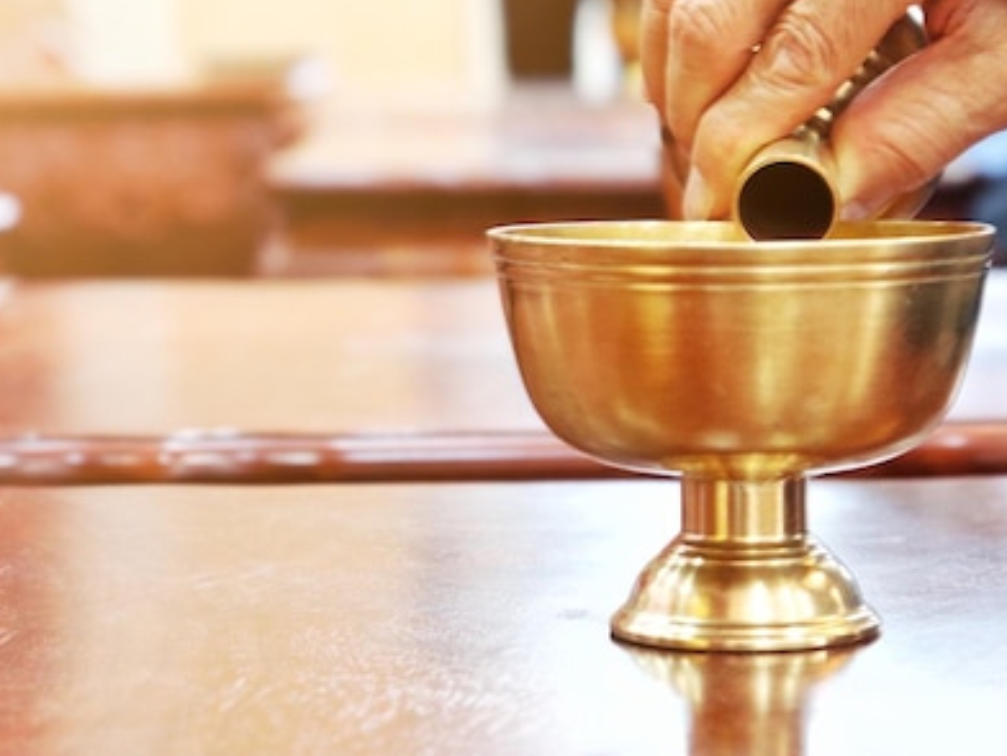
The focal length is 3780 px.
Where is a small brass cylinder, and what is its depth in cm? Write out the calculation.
Position in the image: (810, 165)
Edges: (756, 237), (920, 27)
Span in pixels = √((920 − 756)² + (237 − 27)²) = 266 px
Real span ≈ 6.7 cm
Depth = focal length × real span ÷ span in pixels = 3780 × 6.7 ÷ 266 = 95.2 cm
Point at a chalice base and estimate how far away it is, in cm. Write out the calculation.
Position in the image: (746, 597)
Edges: (617, 610), (861, 597)
Span in pixels = √((861 − 617)² + (610 − 597)²) = 244 px
Real span ≈ 5.7 cm
Depth = focal length × real span ÷ span in pixels = 3780 × 5.7 ÷ 244 = 88.3 cm
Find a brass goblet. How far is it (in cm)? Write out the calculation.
Position in the image: (741, 392)
Edges: (658, 222), (859, 639)
Span in pixels = √((859 − 658)² + (639 − 222)²) = 463 px
Real span ≈ 10.6 cm
Depth = focal length × real span ÷ span in pixels = 3780 × 10.6 ÷ 463 = 86.5 cm
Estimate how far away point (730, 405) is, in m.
0.863
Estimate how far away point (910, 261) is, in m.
0.860
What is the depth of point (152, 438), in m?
1.156
